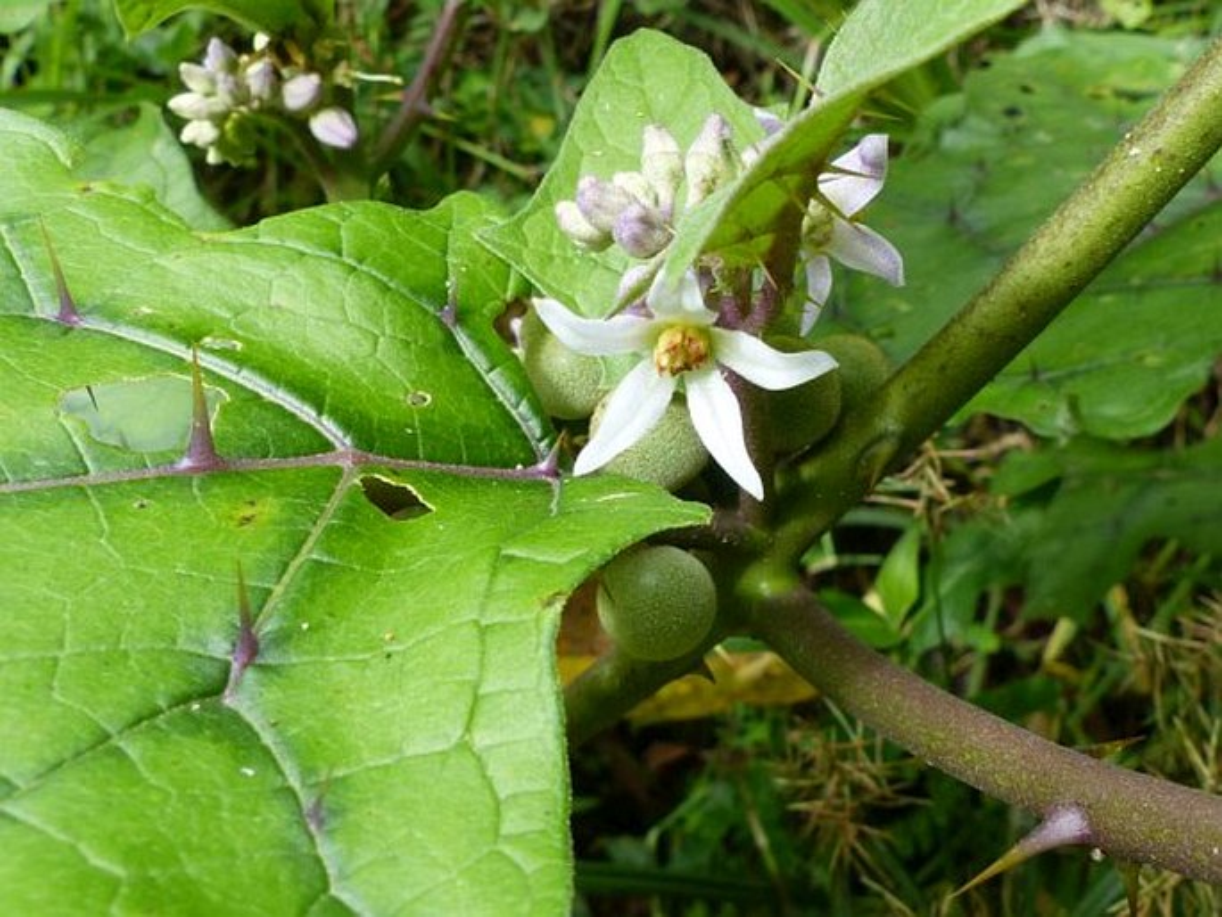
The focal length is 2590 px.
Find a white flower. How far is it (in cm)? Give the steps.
Location: (678, 364)
Opposite edges: (539, 314), (832, 368)
Span in pixels = √((832 - 539)² + (368 - 314)²) = 298 px
Actual span ≈ 2.9 cm
Depth = focal length × actual span / span in pixels = 2590 × 2.9 / 298 = 25.2 cm
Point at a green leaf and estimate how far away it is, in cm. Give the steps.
Location: (611, 150)
Opposite edges: (532, 282), (685, 47)
Span in pixels = √((685 - 532)² + (282 - 47)²) = 280 px
Actual span ≈ 3.1 cm
Depth = focal length × actual span / span in pixels = 2590 × 3.1 / 280 = 28.7 cm
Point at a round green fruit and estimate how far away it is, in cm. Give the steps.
Location: (657, 602)
Opposite edges: (598, 594), (716, 611)
Span in pixels = √((716 - 598)² + (611 - 594)²) = 119 px
Actual span ≈ 1.2 cm
Depth = focal length × actual span / span in pixels = 2590 × 1.2 / 119 = 26.1 cm
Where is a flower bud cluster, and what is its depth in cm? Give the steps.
Location: (248, 99)
Opposite edges: (173, 97), (352, 116)
Span in pixels = √((352 - 173)² + (116 - 97)²) = 180 px
Actual span ≈ 2.5 cm
Depth = focal length × actual span / span in pixels = 2590 × 2.5 / 180 = 36.0 cm
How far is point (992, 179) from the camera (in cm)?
43.0
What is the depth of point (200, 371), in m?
0.264
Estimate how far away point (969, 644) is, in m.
0.425
